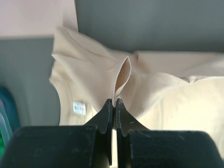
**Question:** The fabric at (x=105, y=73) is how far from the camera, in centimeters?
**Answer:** 23.1 centimeters.

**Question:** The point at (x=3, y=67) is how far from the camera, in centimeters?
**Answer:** 29.0 centimeters.

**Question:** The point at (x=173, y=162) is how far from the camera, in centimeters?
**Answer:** 2.9 centimeters.

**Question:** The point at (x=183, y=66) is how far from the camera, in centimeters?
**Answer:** 30.7 centimeters.

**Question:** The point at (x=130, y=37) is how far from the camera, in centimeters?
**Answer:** 29.3 centimeters.

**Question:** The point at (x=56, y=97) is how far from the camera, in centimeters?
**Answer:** 32.3 centimeters.

